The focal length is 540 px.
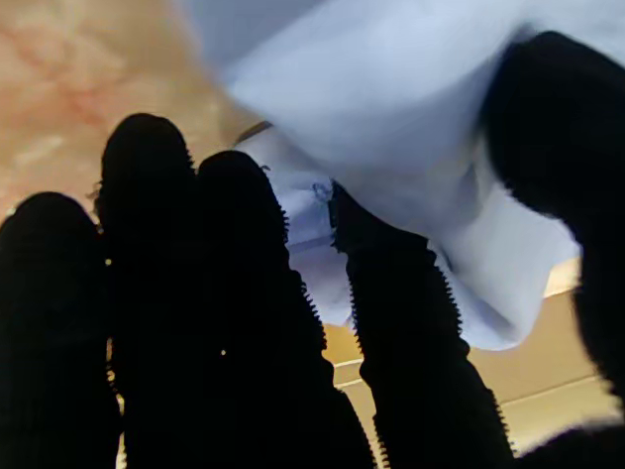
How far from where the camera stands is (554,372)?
383mm

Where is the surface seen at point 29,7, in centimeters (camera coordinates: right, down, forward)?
(-6.0, -4.8, 11.1)

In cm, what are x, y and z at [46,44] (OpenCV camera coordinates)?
(-6.2, -4.4, 12.2)

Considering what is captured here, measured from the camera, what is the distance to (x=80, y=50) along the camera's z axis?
0.125m

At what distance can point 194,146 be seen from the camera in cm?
17.0

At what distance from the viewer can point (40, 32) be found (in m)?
0.119

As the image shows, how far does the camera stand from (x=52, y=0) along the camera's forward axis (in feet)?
0.363

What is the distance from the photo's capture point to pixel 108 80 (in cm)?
13.8

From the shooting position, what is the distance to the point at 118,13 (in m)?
0.117

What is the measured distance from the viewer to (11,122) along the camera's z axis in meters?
0.150

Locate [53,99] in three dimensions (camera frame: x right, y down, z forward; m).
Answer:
(-0.069, -0.036, 0.142)

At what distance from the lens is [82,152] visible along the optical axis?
0.171 meters
